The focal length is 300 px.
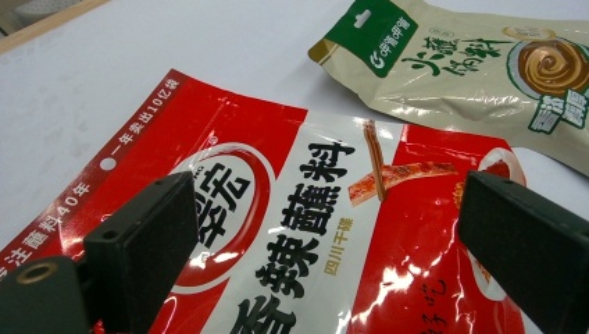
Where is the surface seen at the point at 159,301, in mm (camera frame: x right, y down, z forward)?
(-33, 33, 73)

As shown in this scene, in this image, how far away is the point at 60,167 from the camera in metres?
0.196

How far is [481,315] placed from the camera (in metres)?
0.107

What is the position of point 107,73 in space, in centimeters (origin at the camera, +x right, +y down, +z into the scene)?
(-15.4, -7.7, 24.7)

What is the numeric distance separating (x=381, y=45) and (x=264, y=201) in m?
0.137

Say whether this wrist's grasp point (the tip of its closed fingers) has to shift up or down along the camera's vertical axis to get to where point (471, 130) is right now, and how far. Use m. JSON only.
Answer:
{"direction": "up", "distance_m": 0.027}

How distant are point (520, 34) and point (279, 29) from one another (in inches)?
6.71

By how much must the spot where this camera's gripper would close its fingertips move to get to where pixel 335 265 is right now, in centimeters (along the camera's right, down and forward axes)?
(0.7, 3.5, 1.5)

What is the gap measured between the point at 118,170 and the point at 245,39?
5.71 inches

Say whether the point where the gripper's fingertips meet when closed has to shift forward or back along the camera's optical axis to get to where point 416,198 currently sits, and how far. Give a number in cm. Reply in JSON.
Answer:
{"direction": "forward", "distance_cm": 2.2}

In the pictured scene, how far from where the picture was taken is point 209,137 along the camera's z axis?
7.31 inches

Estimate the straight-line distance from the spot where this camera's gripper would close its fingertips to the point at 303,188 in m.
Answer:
0.044

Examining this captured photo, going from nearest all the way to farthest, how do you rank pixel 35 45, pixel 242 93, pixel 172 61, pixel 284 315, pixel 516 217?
1. pixel 516 217
2. pixel 284 315
3. pixel 242 93
4. pixel 172 61
5. pixel 35 45

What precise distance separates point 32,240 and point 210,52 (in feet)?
0.568

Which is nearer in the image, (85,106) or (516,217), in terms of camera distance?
(516,217)

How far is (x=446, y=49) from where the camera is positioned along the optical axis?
0.666ft

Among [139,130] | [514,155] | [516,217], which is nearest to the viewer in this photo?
[516,217]

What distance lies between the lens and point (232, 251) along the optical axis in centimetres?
14.6

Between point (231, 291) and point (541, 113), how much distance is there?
6.93 inches

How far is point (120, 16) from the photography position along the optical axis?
0.970 ft

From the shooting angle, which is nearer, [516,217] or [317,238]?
[516,217]

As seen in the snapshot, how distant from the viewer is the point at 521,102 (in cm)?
15.6

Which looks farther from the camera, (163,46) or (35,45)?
(35,45)

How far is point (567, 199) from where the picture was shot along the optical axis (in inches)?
5.64

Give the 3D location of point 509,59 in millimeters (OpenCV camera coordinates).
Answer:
(129, -64, 178)

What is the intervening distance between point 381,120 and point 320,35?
0.099 metres

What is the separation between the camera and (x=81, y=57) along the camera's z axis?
26.4 cm
